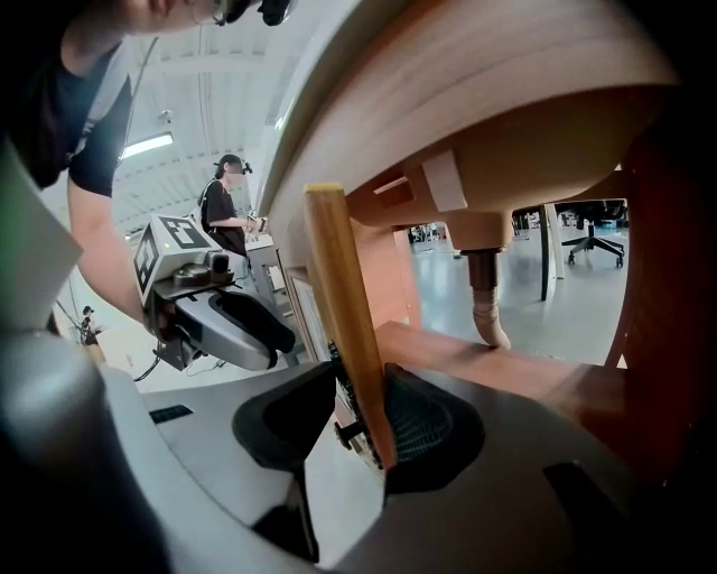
Determine whether pixel (x=478, y=355) or pixel (x=268, y=249) is closer to the camera. Answer: pixel (x=478, y=355)
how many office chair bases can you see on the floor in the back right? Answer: There is one chair base visible back there.
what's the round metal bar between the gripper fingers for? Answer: It's not a round metal bar, it's a flat-sided piece that looks like wood.
How far does pixel (x=279, y=147) lie from the point of view of this shot? (Unit: centimeters) Leave out the unit. Answer: 12.6
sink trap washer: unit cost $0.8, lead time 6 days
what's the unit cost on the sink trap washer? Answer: The washer costs $0.8 per unit.
Of the two, the drain pipe at (x=484, y=292) and pixel (x=216, y=205), which is closest to the camera? Answer: drain pipe at (x=484, y=292)
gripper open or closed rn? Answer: Partly open, around the wooden piece
